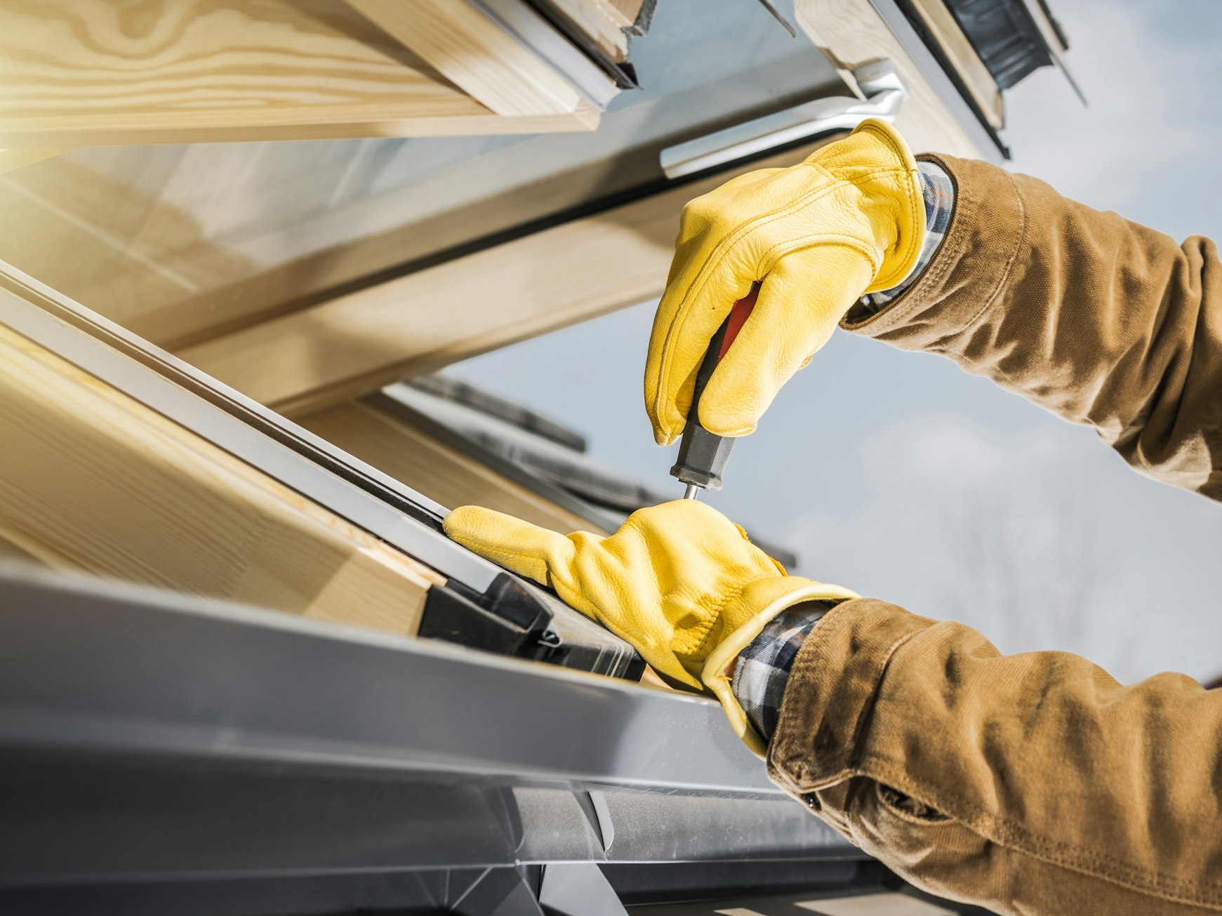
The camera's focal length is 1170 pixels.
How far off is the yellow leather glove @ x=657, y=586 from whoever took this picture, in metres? 0.547 metres.
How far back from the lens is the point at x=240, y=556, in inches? 17.5 inches.
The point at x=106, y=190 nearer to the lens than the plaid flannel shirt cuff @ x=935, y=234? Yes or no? No.
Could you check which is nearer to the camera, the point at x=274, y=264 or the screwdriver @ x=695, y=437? The screwdriver @ x=695, y=437.
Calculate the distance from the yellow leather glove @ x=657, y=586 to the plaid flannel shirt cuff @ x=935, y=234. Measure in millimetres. 297 millimetres.
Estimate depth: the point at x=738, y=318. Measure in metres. 0.652 metres.
